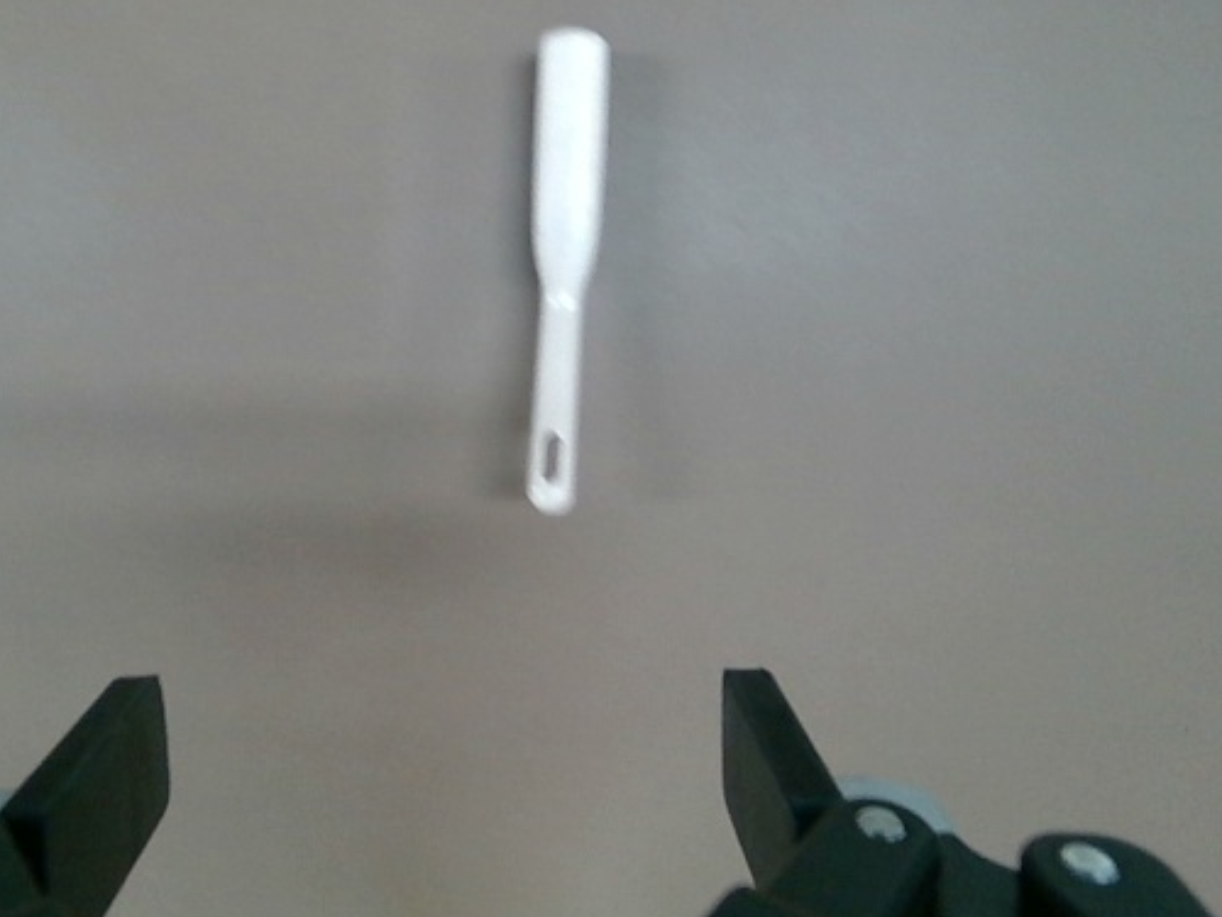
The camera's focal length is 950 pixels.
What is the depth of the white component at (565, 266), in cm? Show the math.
Physical span ≈ 27.4 cm
Edges: (557, 512), (574, 28)
Span in pixels = √((574 − 557)² + (512 − 28)²) = 484 px
Depth = focal length × physical span / span in pixels = 950 × 27.4 / 484 = 53.8 cm
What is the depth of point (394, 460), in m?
0.615
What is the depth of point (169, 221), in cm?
61.3
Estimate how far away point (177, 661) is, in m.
0.632
